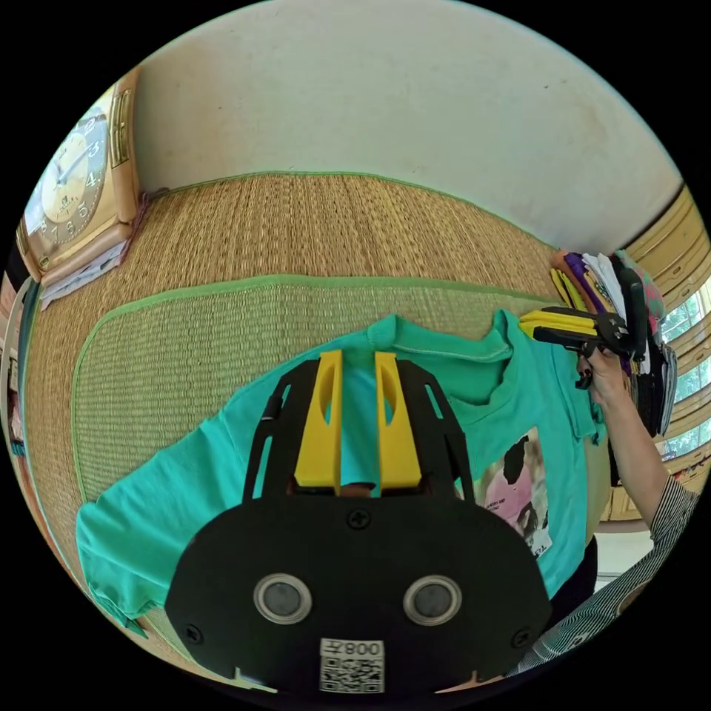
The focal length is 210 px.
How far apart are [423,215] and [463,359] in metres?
0.292

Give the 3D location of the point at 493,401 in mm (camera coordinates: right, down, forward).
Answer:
(183, 54, 247)

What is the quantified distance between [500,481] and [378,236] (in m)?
0.402

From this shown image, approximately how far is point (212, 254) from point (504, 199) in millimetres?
730

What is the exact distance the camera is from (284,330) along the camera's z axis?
0.208m

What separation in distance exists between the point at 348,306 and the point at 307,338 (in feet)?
0.201

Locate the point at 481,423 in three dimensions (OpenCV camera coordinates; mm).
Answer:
(159, 80, 236)

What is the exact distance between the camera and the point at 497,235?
414 millimetres

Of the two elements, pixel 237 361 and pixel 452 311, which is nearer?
pixel 237 361

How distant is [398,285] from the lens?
264mm

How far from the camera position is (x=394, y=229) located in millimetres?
299

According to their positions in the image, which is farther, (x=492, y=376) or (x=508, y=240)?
(x=508, y=240)

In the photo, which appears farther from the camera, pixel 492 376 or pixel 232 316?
pixel 492 376

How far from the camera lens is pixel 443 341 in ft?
0.814

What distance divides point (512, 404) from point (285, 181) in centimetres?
53.3

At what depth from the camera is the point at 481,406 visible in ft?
0.773

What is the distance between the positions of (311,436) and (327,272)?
0.221m

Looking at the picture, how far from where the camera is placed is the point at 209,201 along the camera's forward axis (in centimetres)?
23.1

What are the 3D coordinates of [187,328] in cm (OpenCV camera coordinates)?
(-19.2, -3.7, 18.2)

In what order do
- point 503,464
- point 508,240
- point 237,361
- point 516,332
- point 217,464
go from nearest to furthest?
point 217,464
point 237,361
point 503,464
point 516,332
point 508,240

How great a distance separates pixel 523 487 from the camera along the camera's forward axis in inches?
9.11

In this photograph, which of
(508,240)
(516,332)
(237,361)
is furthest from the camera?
(508,240)

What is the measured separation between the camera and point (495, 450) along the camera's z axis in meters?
0.234
